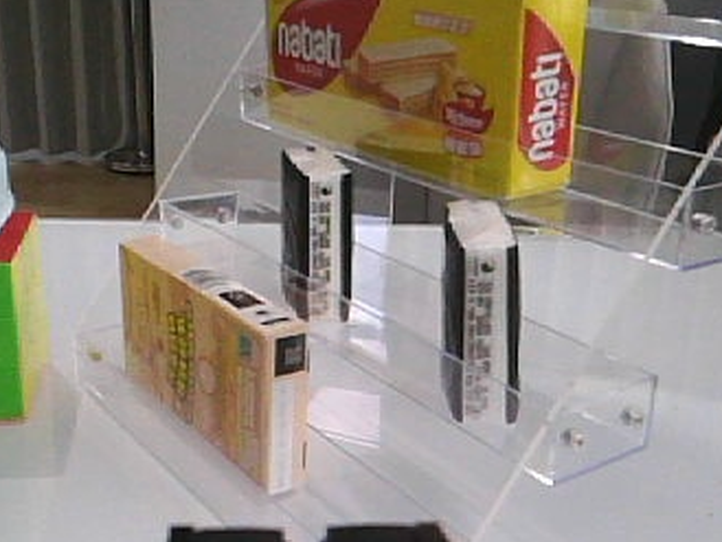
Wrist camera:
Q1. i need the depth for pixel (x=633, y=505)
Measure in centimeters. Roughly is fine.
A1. about 52 cm

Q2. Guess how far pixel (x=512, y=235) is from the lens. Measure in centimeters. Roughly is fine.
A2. about 41 cm

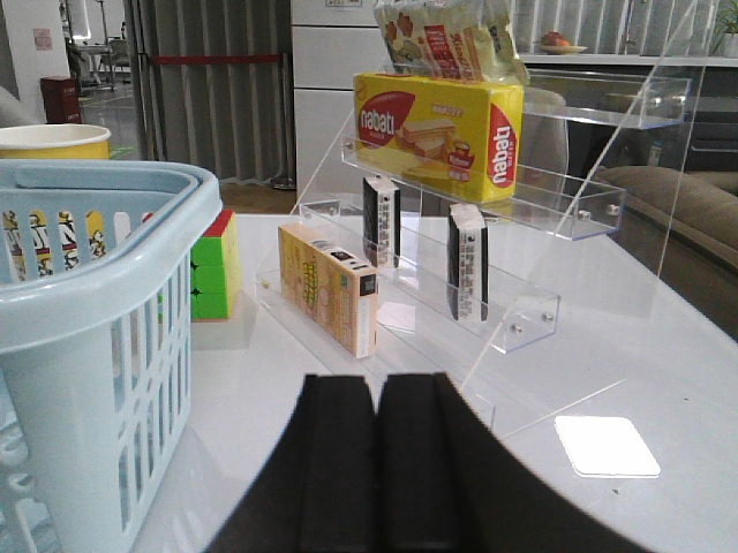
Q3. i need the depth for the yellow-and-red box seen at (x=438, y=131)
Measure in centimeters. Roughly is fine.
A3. about 48 cm

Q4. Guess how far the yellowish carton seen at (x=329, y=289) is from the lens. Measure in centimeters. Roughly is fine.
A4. about 51 cm

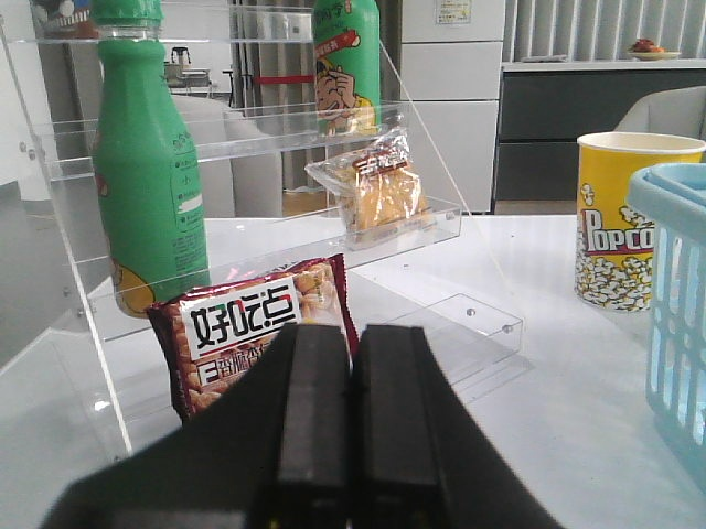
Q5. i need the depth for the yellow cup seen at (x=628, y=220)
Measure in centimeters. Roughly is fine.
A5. about 54 cm

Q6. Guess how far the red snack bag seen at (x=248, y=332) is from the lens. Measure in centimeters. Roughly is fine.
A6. about 35 cm

